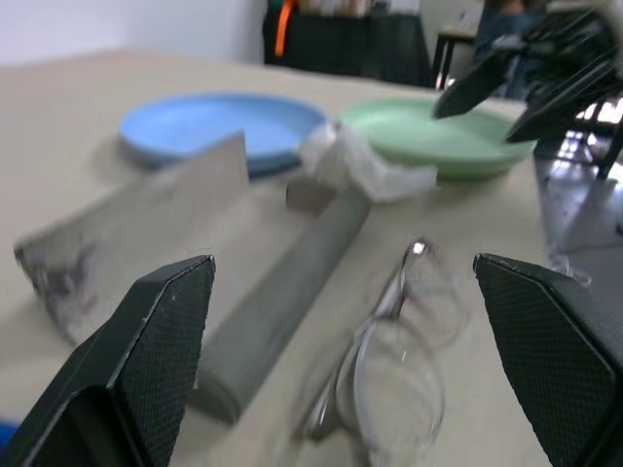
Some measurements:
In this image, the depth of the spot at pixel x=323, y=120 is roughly 38.3 cm.
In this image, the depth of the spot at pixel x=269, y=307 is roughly 15.6 cm.
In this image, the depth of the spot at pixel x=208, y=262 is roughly 10.2 cm.
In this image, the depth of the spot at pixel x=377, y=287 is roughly 20.2 cm.
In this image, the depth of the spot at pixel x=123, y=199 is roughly 17.1 cm.
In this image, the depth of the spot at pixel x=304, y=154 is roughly 27.2 cm.
